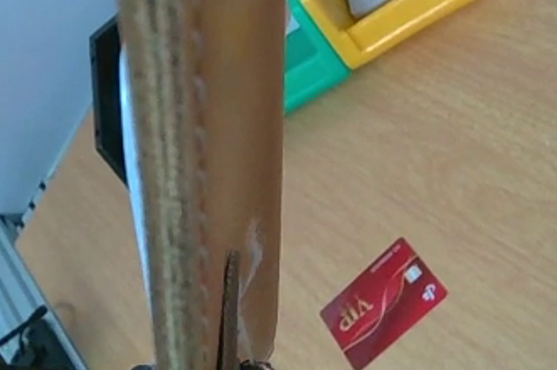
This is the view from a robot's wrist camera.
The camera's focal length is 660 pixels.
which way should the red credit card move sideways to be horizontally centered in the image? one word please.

left

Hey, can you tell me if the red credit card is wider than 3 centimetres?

yes

